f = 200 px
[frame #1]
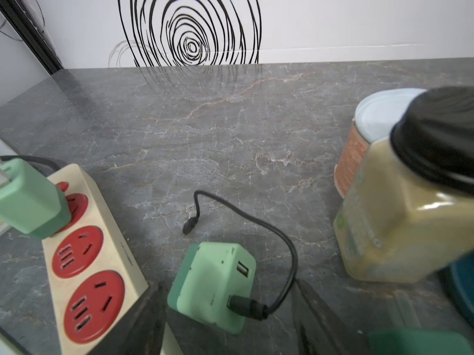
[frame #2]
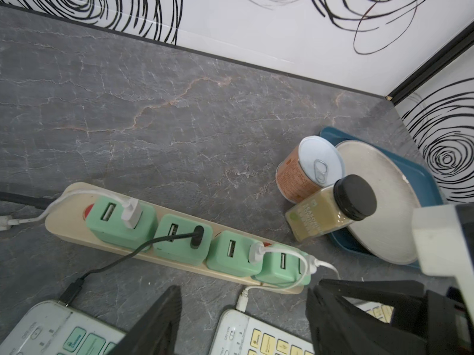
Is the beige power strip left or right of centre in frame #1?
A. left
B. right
A
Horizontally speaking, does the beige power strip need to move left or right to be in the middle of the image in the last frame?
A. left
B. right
B
